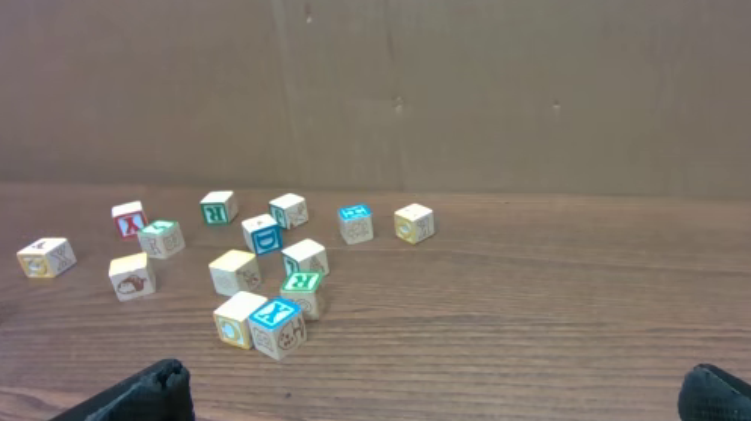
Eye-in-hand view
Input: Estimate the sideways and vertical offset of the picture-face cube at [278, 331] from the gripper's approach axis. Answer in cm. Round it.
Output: left by 13 / down by 16
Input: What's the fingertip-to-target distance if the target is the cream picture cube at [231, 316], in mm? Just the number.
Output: 328
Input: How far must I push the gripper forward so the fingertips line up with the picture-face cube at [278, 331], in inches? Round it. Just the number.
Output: 9
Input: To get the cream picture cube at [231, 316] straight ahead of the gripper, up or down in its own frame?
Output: down
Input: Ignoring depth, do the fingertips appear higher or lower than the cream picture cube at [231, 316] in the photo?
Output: lower
